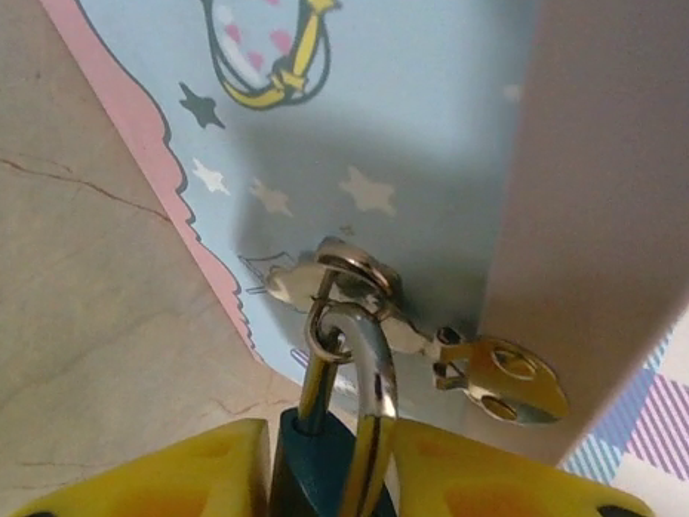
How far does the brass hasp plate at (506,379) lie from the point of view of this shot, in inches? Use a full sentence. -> The distance between the lens and the brass hasp plate at (506,379) is 2.9 inches.
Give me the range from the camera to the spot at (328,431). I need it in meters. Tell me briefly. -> The spot at (328,431) sits 0.087 meters from the camera.
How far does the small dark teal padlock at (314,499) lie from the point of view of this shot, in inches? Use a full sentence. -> The distance from the camera to the small dark teal padlock at (314,499) is 3.1 inches.
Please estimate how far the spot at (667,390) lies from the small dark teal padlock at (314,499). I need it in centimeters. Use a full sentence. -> The spot at (667,390) and the small dark teal padlock at (314,499) sit about 64.1 centimeters from each other.
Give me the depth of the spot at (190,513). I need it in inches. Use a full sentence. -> From the viewpoint of this photo, the spot at (190,513) is 2.7 inches away.
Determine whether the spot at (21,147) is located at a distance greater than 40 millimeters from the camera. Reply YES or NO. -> YES
